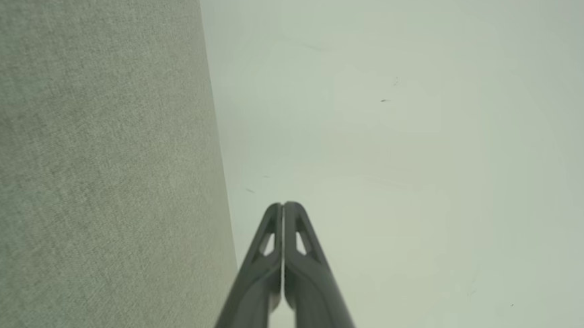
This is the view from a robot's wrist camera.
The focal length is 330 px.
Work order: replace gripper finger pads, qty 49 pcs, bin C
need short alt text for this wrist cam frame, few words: Gripper over two plain surfaces
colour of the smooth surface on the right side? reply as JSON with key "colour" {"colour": "white"}
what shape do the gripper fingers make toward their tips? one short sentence They taper to narrow, slightly rounded tips.
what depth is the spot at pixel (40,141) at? 16.4 centimetres
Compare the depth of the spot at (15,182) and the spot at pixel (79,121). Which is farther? The spot at pixel (79,121)
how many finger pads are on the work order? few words 49 pcs
